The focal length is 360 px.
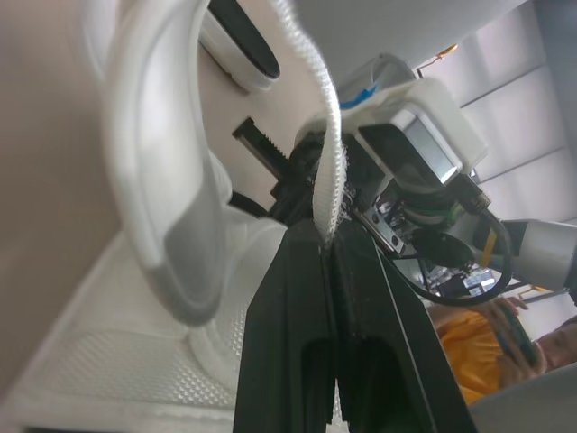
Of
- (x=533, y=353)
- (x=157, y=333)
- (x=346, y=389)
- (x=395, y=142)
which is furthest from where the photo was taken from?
(x=533, y=353)

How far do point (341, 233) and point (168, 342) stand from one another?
6.0 centimetres

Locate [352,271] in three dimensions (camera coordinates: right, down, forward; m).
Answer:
(0.011, 0.011, 0.066)

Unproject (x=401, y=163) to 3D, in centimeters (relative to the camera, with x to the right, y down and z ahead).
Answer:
(5.3, -2.3, 16.8)

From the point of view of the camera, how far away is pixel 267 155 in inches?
8.19

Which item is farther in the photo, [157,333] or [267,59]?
[267,59]

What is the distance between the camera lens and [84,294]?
11.1 cm

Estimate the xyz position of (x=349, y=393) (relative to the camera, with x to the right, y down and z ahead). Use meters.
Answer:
(0.010, 0.032, 0.062)

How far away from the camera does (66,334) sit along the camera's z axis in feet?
0.333

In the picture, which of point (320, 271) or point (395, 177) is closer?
point (320, 271)

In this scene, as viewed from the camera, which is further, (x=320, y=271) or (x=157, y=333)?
(x=157, y=333)

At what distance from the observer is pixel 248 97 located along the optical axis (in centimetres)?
35.4

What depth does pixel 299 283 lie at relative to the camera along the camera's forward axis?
6.4 cm

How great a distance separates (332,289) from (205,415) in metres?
0.054

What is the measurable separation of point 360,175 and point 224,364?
0.124 metres

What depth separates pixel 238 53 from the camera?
12.57 inches

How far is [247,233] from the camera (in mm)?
138

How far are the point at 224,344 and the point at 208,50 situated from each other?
29.1 cm

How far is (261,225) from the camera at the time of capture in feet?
0.491

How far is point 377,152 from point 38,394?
0.161 m

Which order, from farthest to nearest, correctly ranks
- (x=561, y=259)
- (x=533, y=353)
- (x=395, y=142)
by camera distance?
1. (x=533, y=353)
2. (x=561, y=259)
3. (x=395, y=142)

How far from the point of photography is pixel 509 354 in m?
0.855

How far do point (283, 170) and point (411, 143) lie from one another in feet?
0.269
